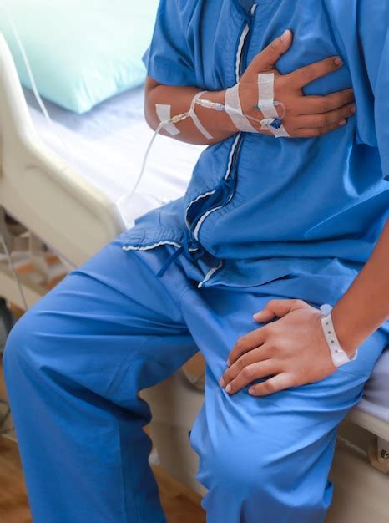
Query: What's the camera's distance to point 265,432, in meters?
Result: Roughly 1.590 meters from the viewpoint.
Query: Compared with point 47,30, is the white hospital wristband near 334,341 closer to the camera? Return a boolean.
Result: true
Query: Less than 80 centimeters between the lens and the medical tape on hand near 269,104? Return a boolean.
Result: false
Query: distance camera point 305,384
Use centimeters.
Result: Estimated at 162.2 centimeters.
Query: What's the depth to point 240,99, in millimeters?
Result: Depth: 1698 millimeters.
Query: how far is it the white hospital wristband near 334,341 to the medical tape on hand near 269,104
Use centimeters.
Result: Just about 33.8 centimeters.
